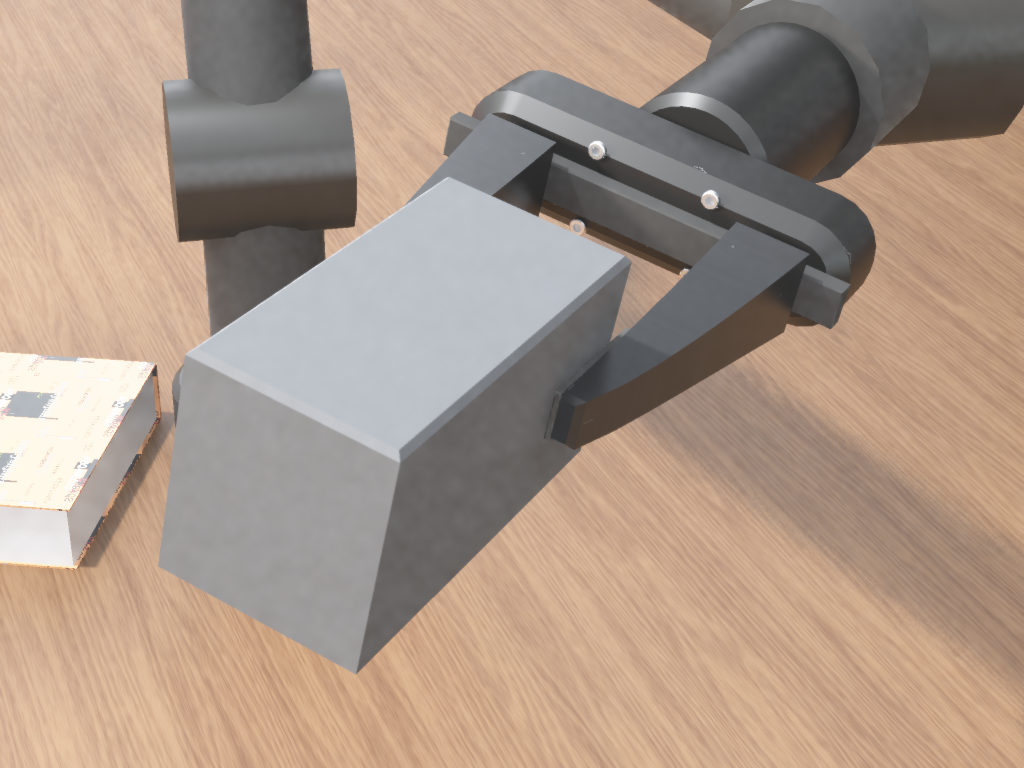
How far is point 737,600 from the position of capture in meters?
0.90

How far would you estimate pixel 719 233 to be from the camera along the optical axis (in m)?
0.52

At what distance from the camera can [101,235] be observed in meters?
1.24

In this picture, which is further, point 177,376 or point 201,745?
point 177,376

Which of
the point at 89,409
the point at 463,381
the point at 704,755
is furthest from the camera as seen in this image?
the point at 89,409

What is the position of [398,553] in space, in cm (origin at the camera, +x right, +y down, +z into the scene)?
(-2.3, 3.4, 39.2)

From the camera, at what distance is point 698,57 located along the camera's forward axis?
1525mm

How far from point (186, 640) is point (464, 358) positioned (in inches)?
19.94

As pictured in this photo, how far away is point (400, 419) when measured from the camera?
0.38 metres

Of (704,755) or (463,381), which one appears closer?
(463,381)

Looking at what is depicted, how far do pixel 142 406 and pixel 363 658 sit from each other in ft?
2.09

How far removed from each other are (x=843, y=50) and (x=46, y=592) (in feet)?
1.58

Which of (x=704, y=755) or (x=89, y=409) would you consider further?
(x=89, y=409)

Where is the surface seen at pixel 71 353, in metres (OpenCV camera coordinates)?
(-0.246, -0.017, 1.105)

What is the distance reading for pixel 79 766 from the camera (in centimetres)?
80.1

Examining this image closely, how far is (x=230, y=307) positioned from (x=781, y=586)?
298 mm

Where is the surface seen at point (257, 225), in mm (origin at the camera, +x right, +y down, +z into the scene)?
(-121, -75, 939)

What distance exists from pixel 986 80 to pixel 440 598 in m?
0.38

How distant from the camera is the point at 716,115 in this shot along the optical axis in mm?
538

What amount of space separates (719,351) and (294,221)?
1.609ft

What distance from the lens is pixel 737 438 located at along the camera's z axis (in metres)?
1.03

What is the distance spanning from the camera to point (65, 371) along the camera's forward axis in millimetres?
1018

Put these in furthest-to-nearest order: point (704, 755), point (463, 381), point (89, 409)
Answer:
point (89, 409)
point (704, 755)
point (463, 381)
